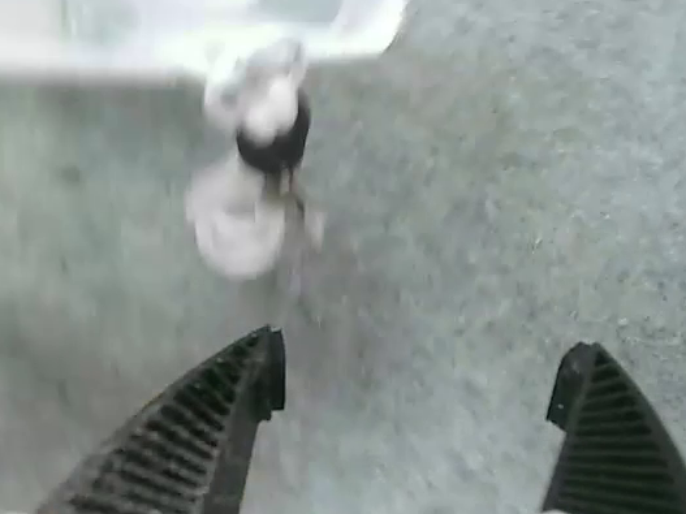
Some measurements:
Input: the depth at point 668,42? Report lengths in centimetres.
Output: 27.4 cm.
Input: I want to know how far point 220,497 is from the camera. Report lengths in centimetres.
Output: 9.1 cm.
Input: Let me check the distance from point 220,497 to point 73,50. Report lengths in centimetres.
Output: 8.4 cm.
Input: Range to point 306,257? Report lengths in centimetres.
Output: 26.0 cm.
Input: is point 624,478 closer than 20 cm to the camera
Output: Yes.
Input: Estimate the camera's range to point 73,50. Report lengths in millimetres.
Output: 109 mm.
